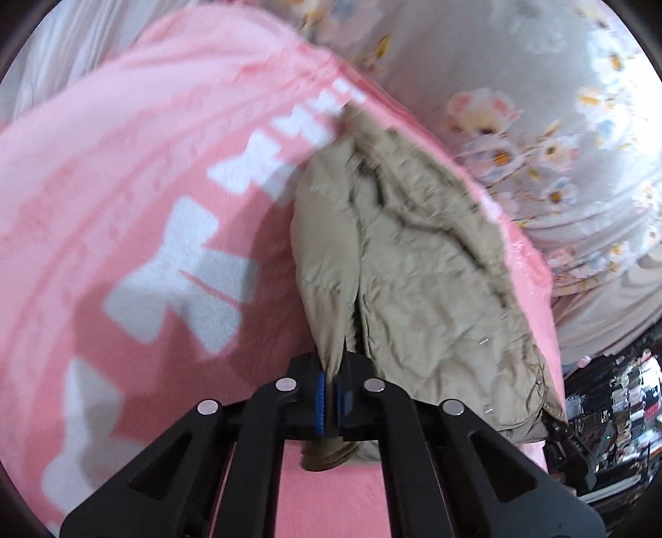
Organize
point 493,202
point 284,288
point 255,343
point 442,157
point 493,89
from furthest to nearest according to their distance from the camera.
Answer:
point 493,202 > point 442,157 > point 493,89 > point 284,288 > point 255,343

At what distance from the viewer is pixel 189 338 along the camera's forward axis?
0.470 ft

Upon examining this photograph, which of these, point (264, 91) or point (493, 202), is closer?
point (264, 91)

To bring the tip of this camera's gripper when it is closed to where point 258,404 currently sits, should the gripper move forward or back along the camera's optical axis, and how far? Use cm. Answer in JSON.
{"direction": "back", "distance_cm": 6.3}

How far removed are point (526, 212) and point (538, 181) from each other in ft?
0.484

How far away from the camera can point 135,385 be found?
0.108m

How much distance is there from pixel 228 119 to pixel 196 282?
232 millimetres

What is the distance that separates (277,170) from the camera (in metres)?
0.267

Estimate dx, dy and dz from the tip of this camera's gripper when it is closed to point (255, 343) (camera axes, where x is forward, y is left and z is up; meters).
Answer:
(0.037, 0.053, -0.018)

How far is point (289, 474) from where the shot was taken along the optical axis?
0.418ft

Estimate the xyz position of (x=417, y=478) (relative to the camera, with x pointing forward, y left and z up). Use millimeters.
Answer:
(40, -20, -47)

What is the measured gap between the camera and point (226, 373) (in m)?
0.146

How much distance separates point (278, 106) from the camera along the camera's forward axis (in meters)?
0.347

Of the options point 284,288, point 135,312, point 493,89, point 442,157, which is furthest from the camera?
point 442,157

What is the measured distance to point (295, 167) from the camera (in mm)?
289

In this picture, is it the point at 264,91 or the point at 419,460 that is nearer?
the point at 419,460

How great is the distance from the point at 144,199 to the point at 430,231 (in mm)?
301

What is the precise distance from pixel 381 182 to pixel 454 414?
0.260 m

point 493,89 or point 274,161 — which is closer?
point 274,161

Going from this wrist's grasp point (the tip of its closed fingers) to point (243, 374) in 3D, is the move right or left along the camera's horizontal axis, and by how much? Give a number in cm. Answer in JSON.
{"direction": "left", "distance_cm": 5.8}

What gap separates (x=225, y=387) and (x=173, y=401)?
0.037 meters

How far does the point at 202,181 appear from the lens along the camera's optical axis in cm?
20.4

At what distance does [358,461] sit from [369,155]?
0.319 m

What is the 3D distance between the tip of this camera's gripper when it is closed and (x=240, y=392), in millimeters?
76

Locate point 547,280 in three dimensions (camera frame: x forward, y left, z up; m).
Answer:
(0.805, -0.938, -0.053)

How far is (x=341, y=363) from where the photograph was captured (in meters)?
0.096

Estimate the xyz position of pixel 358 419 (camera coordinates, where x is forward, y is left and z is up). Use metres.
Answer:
(0.067, -0.008, -0.046)
